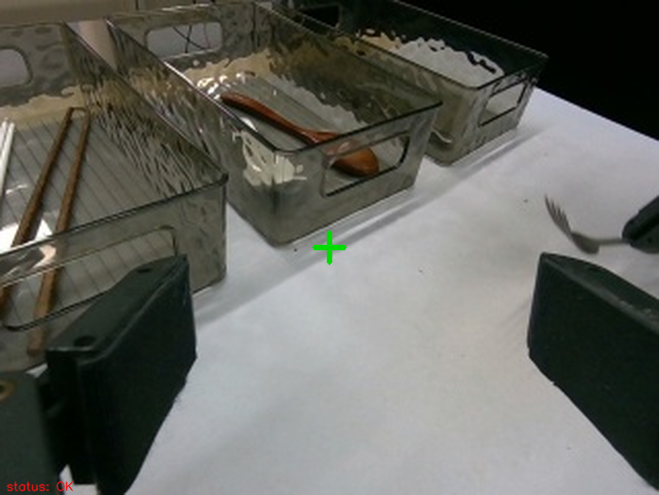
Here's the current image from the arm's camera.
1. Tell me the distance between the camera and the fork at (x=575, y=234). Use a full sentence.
Looking through the camera, the fork at (x=575, y=234) is about 36.8 cm away.
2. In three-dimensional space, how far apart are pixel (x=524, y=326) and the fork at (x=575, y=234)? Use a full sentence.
A string stretched from pixel (x=524, y=326) to the fork at (x=575, y=234) would measure 12.9 cm.
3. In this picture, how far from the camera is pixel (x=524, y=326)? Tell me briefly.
Pixel (x=524, y=326) sits 28.6 cm from the camera.
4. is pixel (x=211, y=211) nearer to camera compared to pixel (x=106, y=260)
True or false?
True.
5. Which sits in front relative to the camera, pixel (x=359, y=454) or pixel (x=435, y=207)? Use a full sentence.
Looking at pixel (x=359, y=454) and pixel (x=435, y=207), the camera sits closer to pixel (x=359, y=454).
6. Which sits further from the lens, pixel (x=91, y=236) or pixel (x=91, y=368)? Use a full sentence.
Between pixel (x=91, y=368) and pixel (x=91, y=236), the more distant from the lens is pixel (x=91, y=236).
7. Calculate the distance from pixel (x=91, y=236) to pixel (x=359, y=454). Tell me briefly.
From pixel (x=91, y=236) to pixel (x=359, y=454) it is 16.0 cm.
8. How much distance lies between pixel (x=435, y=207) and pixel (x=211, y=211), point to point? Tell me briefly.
The Euclidean distance from pixel (x=435, y=207) to pixel (x=211, y=211) measures 20.2 cm.
